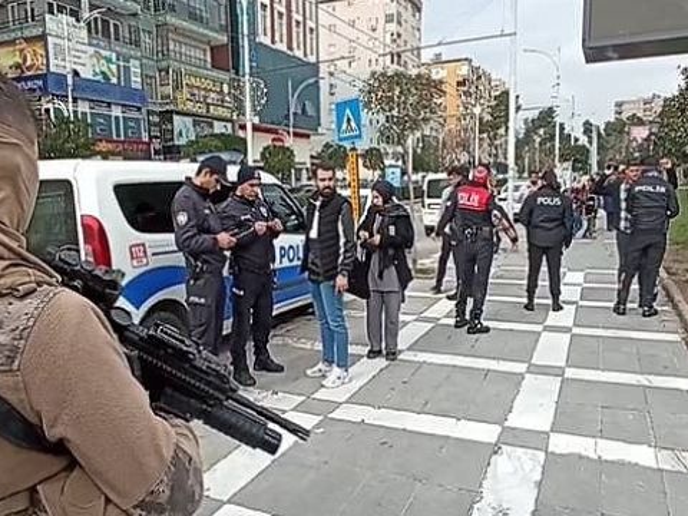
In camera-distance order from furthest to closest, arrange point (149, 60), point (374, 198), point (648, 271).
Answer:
point (149, 60), point (648, 271), point (374, 198)

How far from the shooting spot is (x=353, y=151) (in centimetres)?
860

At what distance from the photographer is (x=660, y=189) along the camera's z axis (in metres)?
7.30

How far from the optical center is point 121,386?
3.43ft

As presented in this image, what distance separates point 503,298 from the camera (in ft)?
28.7

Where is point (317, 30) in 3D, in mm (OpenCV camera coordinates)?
(-2788, -23713, 67816)

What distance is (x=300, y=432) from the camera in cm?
181

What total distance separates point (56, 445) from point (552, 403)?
14.2 feet

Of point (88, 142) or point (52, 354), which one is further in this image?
point (88, 142)

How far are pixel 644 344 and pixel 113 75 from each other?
1351 inches

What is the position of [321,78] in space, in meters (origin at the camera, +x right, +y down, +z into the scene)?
(-2.24, -18.02, 65.09)

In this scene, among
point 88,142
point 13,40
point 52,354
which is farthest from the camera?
point 13,40

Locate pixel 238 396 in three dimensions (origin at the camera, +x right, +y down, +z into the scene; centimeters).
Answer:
(-24, 32, 148)

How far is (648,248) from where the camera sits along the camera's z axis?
7408 mm

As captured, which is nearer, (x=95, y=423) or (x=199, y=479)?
(x=95, y=423)

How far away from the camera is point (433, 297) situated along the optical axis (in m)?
8.89

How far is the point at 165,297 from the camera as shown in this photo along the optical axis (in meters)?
5.06

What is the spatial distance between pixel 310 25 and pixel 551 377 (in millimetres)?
64051

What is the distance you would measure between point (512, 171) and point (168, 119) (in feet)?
96.8

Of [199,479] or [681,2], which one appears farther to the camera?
[681,2]

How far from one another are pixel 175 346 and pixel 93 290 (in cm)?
22

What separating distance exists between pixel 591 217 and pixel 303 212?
12399 millimetres

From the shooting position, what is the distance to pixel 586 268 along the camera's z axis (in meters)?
11.4
